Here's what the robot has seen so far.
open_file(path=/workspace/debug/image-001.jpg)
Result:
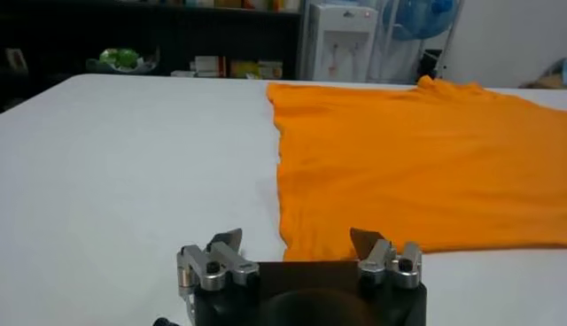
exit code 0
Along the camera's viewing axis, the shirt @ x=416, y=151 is 38.1 centimetres out.
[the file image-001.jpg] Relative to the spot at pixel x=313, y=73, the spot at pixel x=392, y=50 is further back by 32.6 centimetres.
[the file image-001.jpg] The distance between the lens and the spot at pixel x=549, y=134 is 44.5 centimetres.
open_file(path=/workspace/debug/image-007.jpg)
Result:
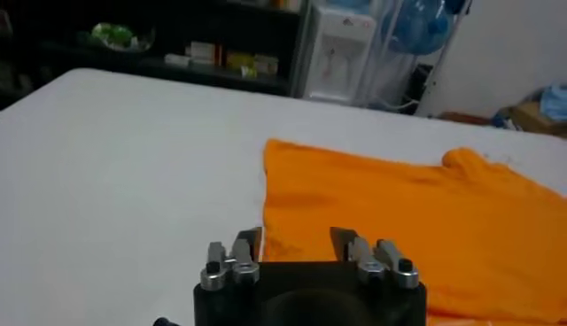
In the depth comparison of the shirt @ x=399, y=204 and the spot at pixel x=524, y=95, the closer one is the shirt @ x=399, y=204.
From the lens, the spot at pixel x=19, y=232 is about 28.2 centimetres away.
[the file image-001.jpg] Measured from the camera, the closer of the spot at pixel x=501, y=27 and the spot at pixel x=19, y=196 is the spot at pixel x=19, y=196.
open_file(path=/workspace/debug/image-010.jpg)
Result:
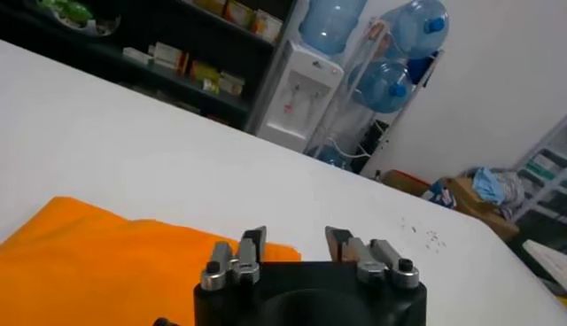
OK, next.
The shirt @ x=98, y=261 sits 24.3 centimetres from the camera.
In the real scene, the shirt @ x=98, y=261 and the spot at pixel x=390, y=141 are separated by 214.9 centimetres, point to point.
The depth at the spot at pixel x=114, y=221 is 28.0 centimetres.
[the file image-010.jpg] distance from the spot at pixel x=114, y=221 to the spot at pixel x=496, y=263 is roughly 72.8 centimetres
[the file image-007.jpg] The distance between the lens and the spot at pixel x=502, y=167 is 54.5 centimetres.
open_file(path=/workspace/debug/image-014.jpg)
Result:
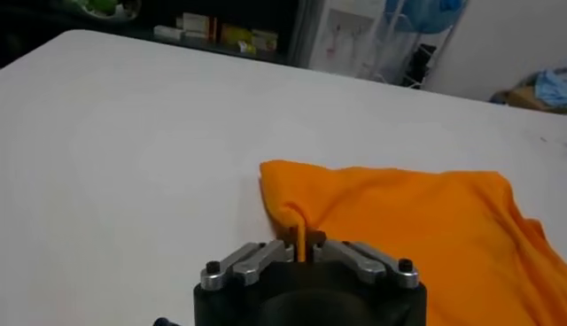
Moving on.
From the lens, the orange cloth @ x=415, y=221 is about 27.1 centimetres away.
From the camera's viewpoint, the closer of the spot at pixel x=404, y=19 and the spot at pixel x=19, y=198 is the spot at pixel x=19, y=198.
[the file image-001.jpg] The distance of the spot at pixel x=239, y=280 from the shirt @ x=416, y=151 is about 31.1 centimetres.
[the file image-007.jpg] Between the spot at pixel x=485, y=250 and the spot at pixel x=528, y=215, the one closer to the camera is the spot at pixel x=485, y=250.
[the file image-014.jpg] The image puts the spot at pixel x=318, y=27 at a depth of 140.6 centimetres.
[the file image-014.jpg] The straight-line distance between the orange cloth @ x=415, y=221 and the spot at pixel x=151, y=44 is 48.9 centimetres.
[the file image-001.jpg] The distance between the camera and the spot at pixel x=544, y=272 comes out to 22.7 centimetres.
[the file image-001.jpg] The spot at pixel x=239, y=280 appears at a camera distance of 15.2 centimetres.
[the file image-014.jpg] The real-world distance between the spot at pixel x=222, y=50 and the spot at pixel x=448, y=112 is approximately 126.7 centimetres.
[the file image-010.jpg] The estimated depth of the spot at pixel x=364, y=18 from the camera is 171.8 centimetres.
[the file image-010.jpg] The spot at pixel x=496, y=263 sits 62.3 centimetres from the camera.
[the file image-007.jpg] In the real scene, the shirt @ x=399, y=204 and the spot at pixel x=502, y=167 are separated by 28.0 centimetres, point to point.
